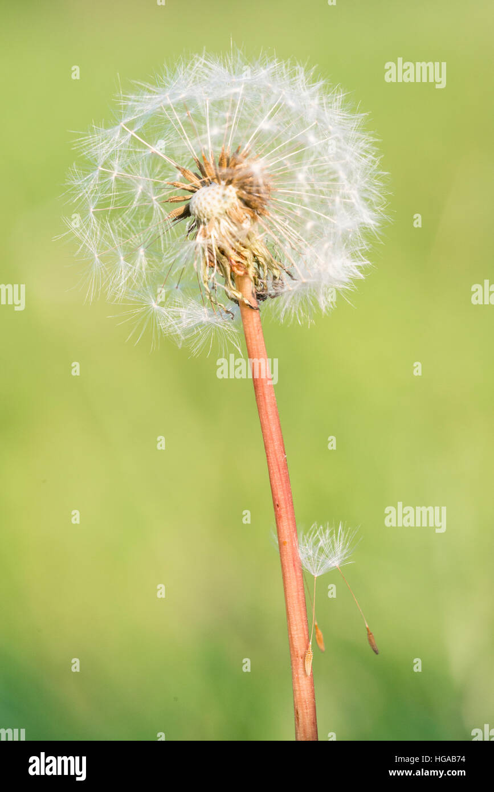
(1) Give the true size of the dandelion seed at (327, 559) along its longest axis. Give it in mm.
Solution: 19 mm
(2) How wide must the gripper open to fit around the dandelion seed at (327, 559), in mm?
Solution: 6 mm
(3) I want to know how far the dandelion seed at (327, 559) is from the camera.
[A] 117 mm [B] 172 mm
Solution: A
